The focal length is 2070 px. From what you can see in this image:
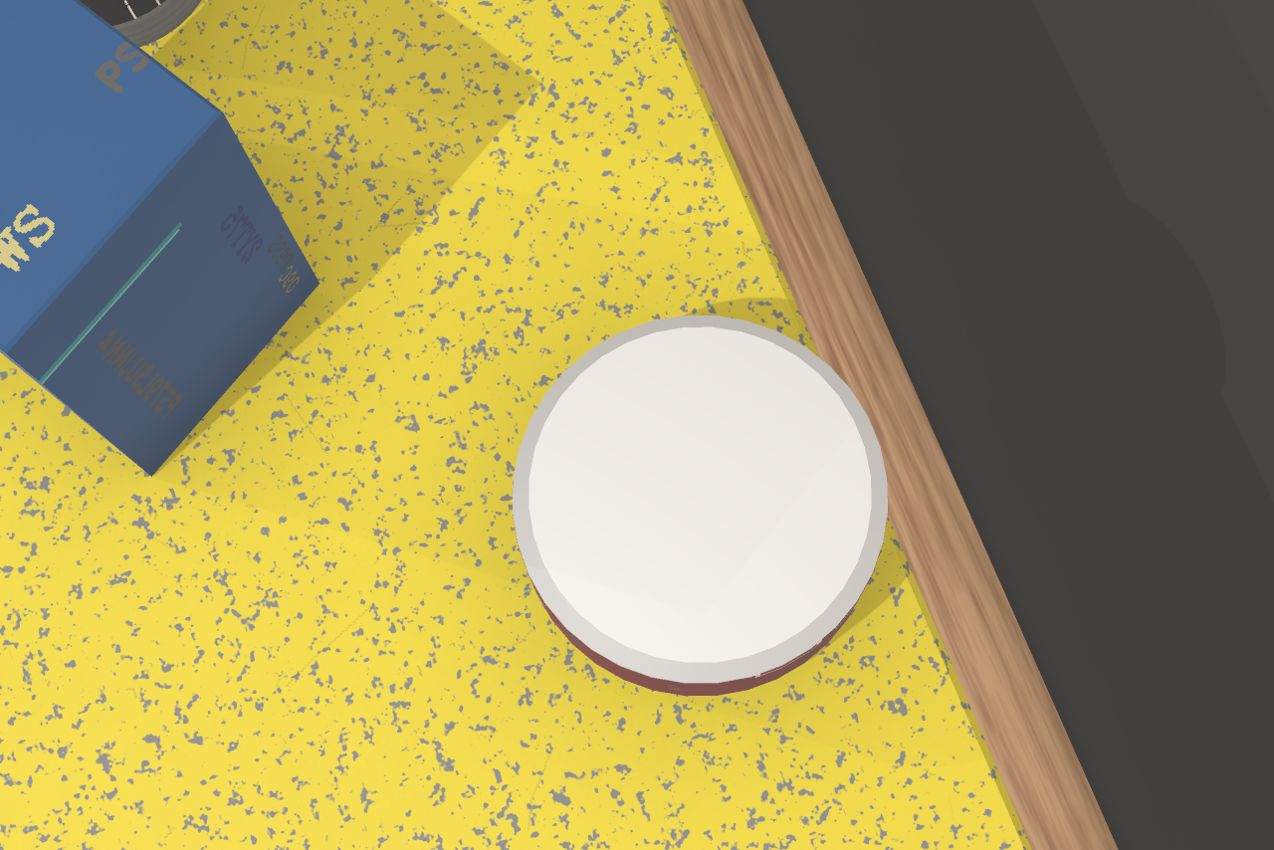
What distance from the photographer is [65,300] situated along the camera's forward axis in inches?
15.82

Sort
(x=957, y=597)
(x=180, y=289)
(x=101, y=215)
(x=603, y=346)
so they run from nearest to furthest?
(x=101, y=215) < (x=180, y=289) < (x=603, y=346) < (x=957, y=597)

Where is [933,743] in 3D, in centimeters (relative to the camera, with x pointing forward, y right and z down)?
(48.6, 6.9, 7.4)

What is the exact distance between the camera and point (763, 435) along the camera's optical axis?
1.535 feet

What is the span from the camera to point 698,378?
1.546 feet

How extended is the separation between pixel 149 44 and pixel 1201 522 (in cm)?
52.9

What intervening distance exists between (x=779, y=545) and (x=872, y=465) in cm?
2.8

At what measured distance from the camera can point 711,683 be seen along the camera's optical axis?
460 millimetres

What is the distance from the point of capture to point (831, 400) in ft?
1.540

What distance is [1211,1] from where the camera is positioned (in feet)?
2.212

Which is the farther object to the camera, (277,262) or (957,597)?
(957,597)

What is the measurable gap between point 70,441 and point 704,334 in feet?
0.523

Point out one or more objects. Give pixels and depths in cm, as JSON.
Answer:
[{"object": "can", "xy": [700, 504], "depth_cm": 46.4}]

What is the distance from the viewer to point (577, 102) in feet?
1.723

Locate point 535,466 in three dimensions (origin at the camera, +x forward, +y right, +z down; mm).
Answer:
(467, -23, 9)

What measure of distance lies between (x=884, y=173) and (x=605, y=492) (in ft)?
2.561

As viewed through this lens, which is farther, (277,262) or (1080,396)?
(1080,396)

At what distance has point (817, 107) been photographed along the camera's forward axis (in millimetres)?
1324
